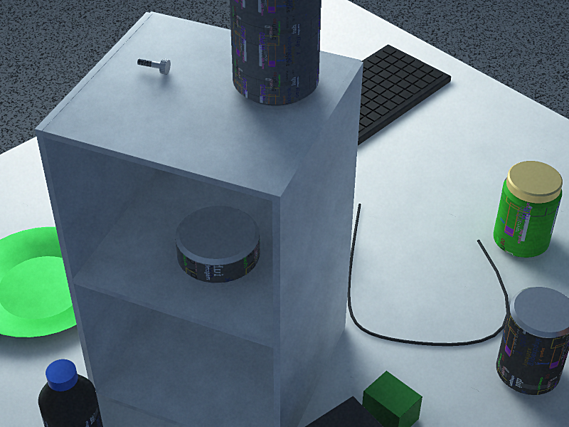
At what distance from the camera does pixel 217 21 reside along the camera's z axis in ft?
10.49

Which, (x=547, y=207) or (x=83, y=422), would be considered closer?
(x=83, y=422)

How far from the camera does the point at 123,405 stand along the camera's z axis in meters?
1.12

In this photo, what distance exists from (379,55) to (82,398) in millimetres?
832

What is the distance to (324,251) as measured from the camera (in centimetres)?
100.6

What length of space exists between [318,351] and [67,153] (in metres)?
0.37

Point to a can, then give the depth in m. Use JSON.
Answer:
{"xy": [535, 341], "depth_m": 1.072}

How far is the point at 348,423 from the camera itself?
40.59 inches

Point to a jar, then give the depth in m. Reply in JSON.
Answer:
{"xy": [528, 208], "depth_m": 1.235}

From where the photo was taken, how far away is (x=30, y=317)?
3.990 feet

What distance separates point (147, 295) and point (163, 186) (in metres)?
0.16

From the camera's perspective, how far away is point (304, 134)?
34.23 inches

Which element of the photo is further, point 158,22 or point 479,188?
point 479,188

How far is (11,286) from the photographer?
49.36 inches

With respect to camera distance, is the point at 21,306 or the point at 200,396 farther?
the point at 21,306

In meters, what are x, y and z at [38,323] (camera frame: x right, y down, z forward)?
(-0.297, 0.133, 1.203)

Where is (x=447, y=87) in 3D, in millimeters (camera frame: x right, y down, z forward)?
(258, -200, 1574)

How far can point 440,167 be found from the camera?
1.43 meters

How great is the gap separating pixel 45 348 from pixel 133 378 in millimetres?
122
